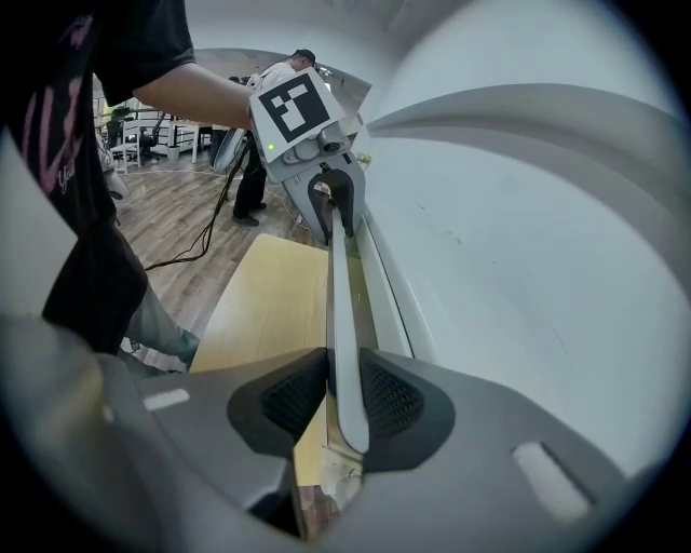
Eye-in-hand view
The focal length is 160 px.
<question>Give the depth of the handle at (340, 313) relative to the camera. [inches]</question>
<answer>Approx. 4.8 inches.</answer>
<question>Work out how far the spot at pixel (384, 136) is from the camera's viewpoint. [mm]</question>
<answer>Approx. 1512 millimetres.</answer>
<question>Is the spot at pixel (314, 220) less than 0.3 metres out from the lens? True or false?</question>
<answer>True.</answer>
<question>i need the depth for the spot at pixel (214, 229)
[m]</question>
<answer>Approx. 1.344 metres.</answer>
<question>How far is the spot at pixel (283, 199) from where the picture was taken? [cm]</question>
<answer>Approx. 235.6 centimetres.</answer>
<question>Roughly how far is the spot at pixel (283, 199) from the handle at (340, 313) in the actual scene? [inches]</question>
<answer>Approx. 106.3 inches.</answer>
